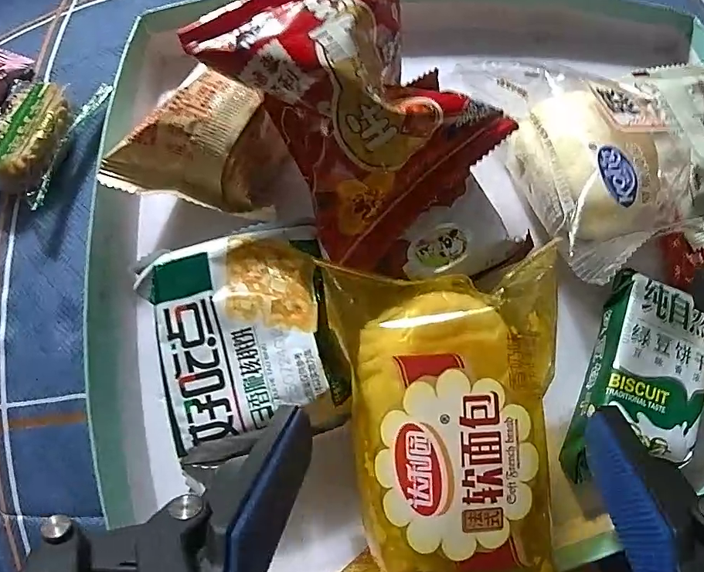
[request] How far is the red packet at (363, 107) from where the picture was taken (cm)?
[reply] About 11 centimeters.
[request] How far is the shallow mint-rimmed tray at (112, 254) from where the picture was taken (cm)?
[reply] About 15 centimeters.
[request] How far is the green biscuit packet at (649, 370) from where the picture was taken (cm)?
[reply] About 13 centimeters.
